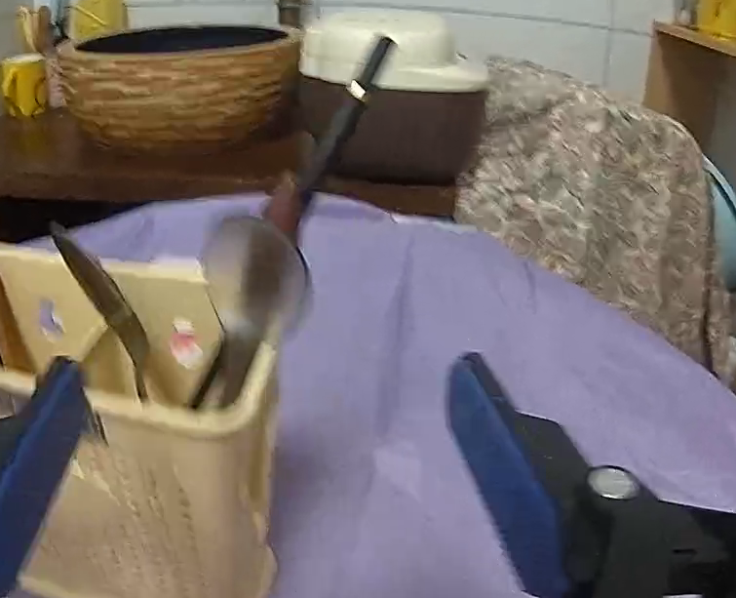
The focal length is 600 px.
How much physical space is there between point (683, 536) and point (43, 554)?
23.9 cm

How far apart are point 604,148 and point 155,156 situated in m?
0.590

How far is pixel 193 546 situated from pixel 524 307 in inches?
13.86

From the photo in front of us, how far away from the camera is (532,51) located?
42.67 inches

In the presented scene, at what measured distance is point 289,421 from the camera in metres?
0.360

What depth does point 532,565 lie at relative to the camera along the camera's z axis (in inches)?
2.94

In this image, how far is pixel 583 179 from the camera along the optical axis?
700mm

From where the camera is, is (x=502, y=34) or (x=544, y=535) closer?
(x=544, y=535)

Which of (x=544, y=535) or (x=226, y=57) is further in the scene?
(x=226, y=57)

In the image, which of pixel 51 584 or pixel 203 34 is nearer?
pixel 51 584

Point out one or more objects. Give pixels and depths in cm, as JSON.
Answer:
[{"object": "metal spoon", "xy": [256, 275], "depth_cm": 16.5}, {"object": "purple flowered tablecloth", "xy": [411, 308], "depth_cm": 46.7}, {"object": "cream plastic utensil holder", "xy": [130, 453], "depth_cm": 15.7}, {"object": "woven basin", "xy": [176, 84], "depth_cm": 67.9}, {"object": "knife", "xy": [106, 301], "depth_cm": 18.8}, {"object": "cloth-draped chair", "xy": [586, 201], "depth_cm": 70.4}]

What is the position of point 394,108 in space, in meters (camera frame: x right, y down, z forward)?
(0.032, -0.209, 0.643)

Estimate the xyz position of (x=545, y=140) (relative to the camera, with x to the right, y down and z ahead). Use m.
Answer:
(0.232, -0.193, 0.728)

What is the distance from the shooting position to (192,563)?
0.191 meters

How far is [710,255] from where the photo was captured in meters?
0.790

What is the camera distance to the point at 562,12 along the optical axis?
1.042 meters

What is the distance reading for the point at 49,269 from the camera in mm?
210

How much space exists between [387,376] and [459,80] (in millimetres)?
390
